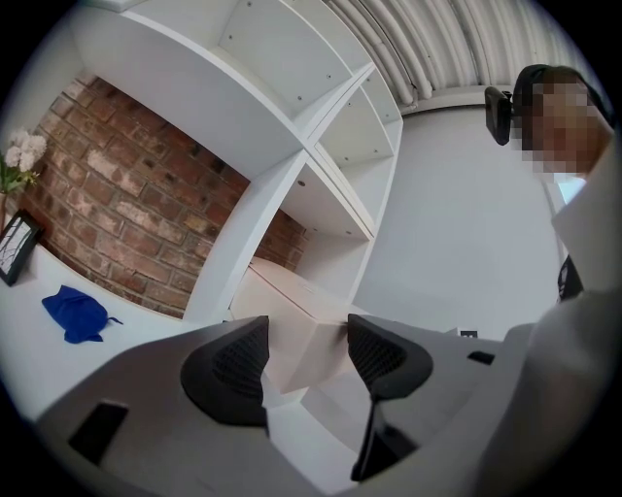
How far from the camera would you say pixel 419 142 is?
0.75 metres

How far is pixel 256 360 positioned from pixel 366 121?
1.852 feet

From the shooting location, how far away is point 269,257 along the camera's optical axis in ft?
1.70

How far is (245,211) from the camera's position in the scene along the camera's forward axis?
0.779 feet

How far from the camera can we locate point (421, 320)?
0.44 metres

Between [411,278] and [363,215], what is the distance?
0.41 m

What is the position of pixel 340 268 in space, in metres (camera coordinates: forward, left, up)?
(0.376, -0.079, -0.054)

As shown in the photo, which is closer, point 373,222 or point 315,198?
point 315,198

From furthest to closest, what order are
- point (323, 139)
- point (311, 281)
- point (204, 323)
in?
point (323, 139)
point (311, 281)
point (204, 323)

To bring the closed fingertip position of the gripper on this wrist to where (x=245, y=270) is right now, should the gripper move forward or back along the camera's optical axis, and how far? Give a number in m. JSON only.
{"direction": "forward", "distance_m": 0.052}

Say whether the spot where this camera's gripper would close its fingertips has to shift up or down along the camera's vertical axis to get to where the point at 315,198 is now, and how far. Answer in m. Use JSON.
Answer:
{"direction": "up", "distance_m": 0.152}

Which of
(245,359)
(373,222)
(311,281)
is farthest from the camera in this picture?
(311,281)

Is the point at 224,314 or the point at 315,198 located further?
the point at 315,198

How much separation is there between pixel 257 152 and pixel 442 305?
72.3cm

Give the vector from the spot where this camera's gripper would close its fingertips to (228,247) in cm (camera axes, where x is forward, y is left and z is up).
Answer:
(10.1, 13.5, 5.5)

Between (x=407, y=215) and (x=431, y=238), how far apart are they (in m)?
0.17

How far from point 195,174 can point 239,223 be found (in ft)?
0.91

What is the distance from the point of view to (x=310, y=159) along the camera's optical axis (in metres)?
0.20

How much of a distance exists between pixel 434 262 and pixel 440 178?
480 mm

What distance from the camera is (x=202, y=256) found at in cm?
36.9

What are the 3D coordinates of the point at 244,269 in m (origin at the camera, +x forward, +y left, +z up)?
(0.161, 0.077, -0.025)

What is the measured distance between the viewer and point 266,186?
21.5 cm

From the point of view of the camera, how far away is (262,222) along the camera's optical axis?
0.17 m

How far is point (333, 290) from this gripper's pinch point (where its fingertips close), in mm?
262

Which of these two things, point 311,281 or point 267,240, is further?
point 267,240

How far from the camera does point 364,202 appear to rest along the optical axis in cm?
41.3

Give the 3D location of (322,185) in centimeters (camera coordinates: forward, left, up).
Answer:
(23.5, -2.0, 10.4)
